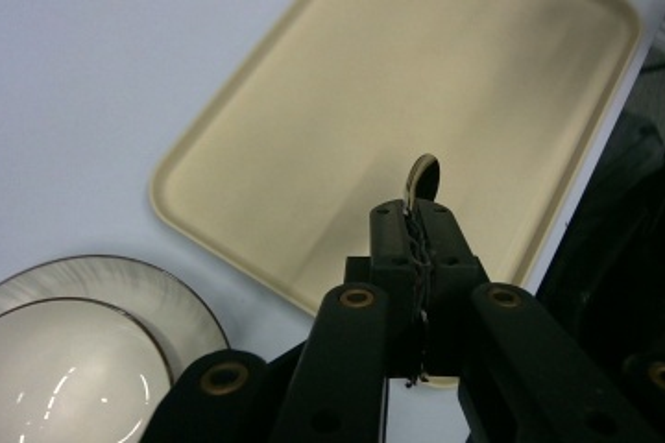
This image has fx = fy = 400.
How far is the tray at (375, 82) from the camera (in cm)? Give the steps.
Physical size ≈ 32.2 cm
Edge pixels: (167, 156), (582, 156)
Size in the image = 582 − 167 = 415 px
Distance from the camera = focal length × physical size / size in the image = 400 × 32.2 / 415 = 31.0 cm
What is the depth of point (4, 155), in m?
0.29
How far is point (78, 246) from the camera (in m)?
0.28
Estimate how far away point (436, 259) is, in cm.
8.6
